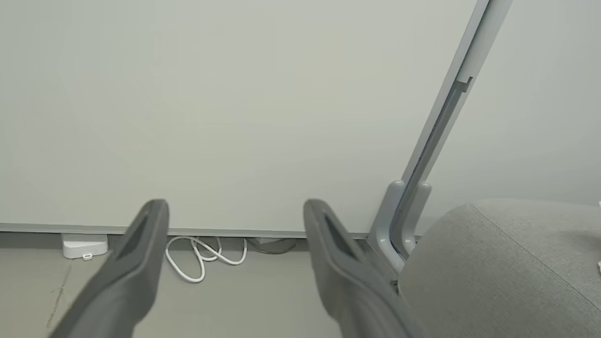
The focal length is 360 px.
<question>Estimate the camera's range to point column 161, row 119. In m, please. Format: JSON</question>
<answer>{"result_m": 0.65}</answer>
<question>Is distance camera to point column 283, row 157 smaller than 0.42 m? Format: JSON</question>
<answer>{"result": false}</answer>
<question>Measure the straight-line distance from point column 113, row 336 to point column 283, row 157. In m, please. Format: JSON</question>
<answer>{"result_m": 0.71}</answer>
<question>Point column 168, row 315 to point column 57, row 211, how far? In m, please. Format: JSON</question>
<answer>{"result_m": 0.31}</answer>
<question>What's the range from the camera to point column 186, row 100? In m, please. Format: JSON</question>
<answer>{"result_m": 0.65}</answer>
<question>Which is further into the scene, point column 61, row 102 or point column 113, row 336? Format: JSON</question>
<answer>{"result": "point column 61, row 102"}</answer>
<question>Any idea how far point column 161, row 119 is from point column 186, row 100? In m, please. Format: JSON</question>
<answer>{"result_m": 0.06}</answer>
